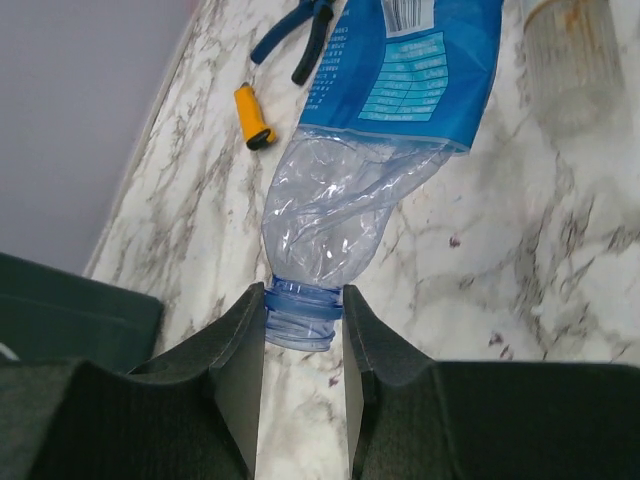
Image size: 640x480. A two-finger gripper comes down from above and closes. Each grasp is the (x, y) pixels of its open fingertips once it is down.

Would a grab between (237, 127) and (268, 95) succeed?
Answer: Yes

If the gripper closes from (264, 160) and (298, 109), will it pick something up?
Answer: No

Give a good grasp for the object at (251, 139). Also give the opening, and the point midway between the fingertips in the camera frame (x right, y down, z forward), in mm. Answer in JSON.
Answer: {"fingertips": [[238, 141], [270, 95]], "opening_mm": 71, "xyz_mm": [-88, -161, 500]}

